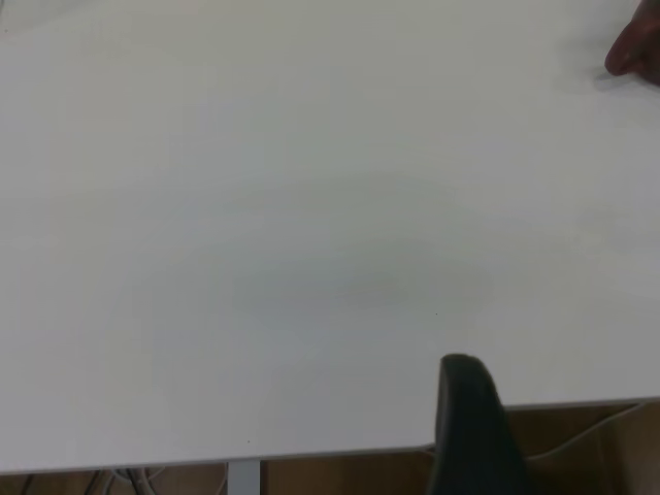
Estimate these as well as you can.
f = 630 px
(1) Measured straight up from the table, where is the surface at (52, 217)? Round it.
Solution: About 0 cm.
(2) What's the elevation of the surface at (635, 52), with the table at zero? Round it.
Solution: About 4 cm.
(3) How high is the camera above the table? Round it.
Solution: About 46 cm.
